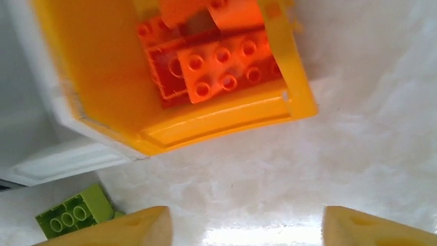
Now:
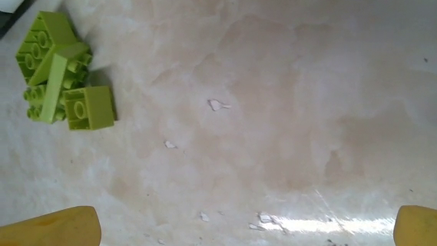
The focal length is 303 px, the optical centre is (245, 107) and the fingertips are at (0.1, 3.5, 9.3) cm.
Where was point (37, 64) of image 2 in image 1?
[65, 228]
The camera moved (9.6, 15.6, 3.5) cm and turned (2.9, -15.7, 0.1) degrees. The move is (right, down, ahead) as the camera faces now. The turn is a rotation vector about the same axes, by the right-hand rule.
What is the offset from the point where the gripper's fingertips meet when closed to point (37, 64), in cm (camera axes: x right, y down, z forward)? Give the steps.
Same point in image 1: (65, 228)
Lens distortion: small
Without the rotation = (65, 228) rotated by (-2.9, 15.7, -0.1) degrees = (162, 232)
Shift in y = 232 − 64 = 168 px
Pixels from centre = 232 − 107 = 125 px
Depth = (focal length × move down − pixels from centre × move ahead) / shift = (303 × 15.6 − 125 × 3.5) / 168 = (4726.8 − 437.5) / 168 = 4289.3 / 168 = 25.5 cm
Right of the camera ≈ -17.8 cm
Down from the camera ≈ -3.7 cm
From the fingertips = (right, down, depth) − fingertips = (-17.8, -3.7, 25.5) − (0.1, 3.5, 9.3) = (-17.9, -7.2, 16.2) cm
Between the fingers? no
